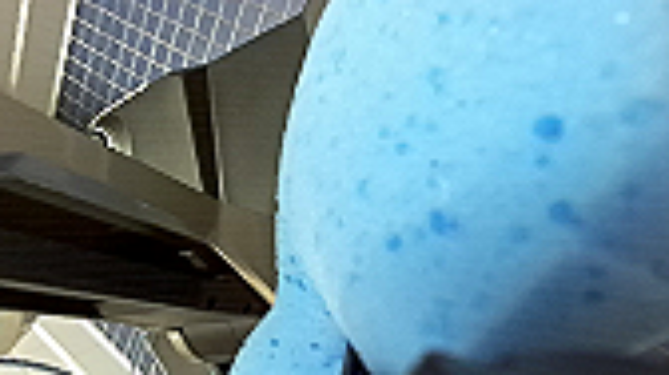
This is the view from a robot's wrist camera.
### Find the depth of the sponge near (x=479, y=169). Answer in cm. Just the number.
5.6

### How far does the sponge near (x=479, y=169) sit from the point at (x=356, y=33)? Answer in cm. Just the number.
4.0

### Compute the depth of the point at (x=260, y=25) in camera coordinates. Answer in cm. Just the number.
69.9

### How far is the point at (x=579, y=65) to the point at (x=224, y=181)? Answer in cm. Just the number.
45.7

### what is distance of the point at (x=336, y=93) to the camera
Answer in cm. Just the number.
7.9

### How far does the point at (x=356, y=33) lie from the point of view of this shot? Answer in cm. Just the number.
7.5

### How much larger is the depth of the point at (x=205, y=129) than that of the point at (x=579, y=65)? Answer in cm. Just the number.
42.5

